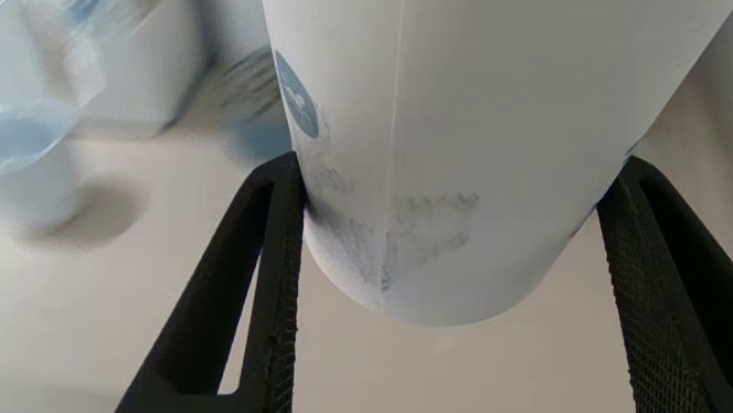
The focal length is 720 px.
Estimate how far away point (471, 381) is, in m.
0.453
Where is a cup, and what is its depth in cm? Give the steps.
Location: (16, 149)
Endpoints: (15, 105), (24, 230)
Span in pixels = sqrt((24 - 15)**2 + (230 - 105)**2) = 125 px
True span ~ 9.9 cm
Depth = focal length * true span / span in pixels = 720 * 9.9 / 125 = 57.0 cm
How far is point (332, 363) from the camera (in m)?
0.463
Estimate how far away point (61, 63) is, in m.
0.624
